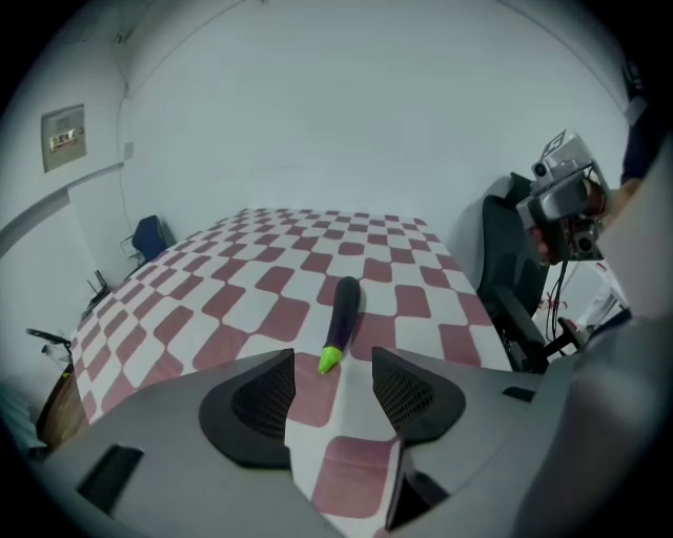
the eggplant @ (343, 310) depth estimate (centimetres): 22.4
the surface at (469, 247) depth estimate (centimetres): 71.9
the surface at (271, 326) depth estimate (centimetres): 23.0
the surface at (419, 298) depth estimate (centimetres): 28.2
